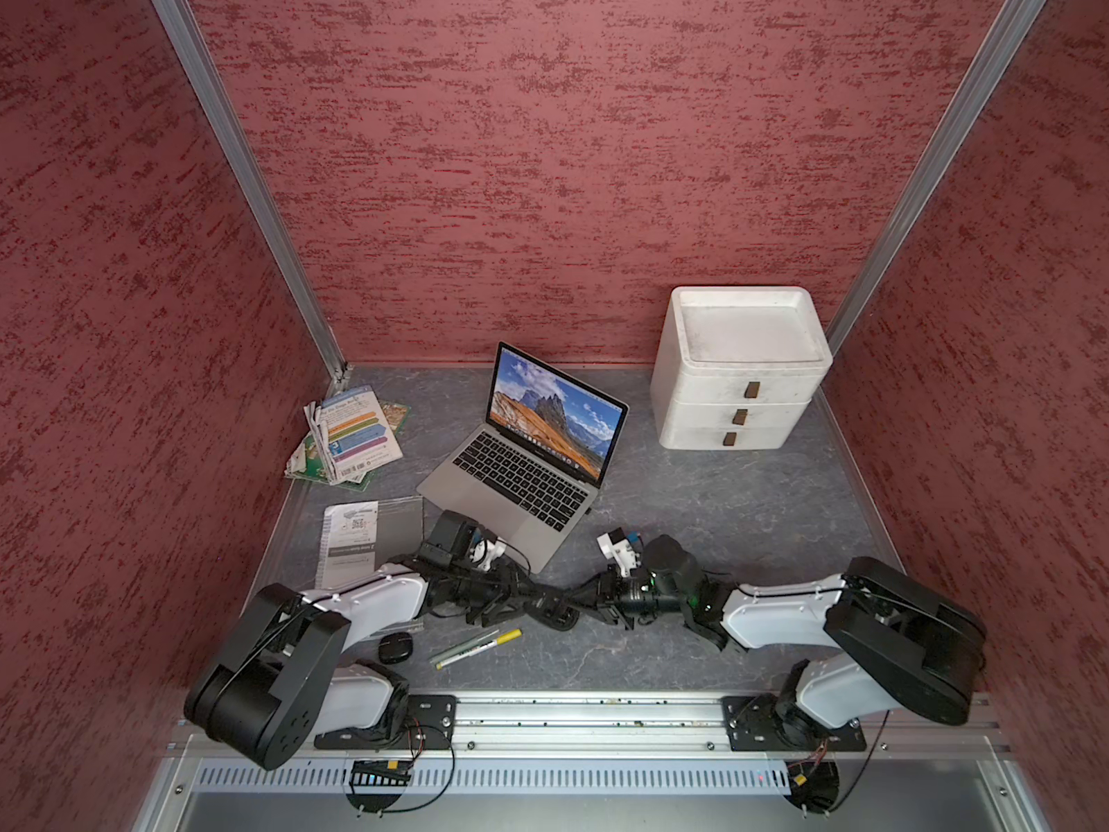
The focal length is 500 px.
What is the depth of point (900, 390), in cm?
98.7
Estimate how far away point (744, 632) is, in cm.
61.5
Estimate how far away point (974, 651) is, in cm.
45.0
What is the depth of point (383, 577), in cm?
59.1
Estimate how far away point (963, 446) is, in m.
0.831
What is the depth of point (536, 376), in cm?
98.6
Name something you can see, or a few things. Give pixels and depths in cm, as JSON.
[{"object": "green white pen", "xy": [478, 640], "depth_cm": 81.9}, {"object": "grey setup guide booklet", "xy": [399, 522], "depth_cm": 95.6}, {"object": "white printed paper sheet", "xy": [348, 552], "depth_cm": 91.6}, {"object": "colourful folded leaflets", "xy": [350, 435], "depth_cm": 108.2}, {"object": "silver laptop with black keys", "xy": [549, 440], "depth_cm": 102.3}, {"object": "white three-drawer storage unit", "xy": [732, 368], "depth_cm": 89.6}]
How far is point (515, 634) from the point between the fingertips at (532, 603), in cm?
5.6
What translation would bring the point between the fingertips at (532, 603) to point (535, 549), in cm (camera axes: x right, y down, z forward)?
0.1, -6.7, 8.5
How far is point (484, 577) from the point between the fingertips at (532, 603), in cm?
11.4
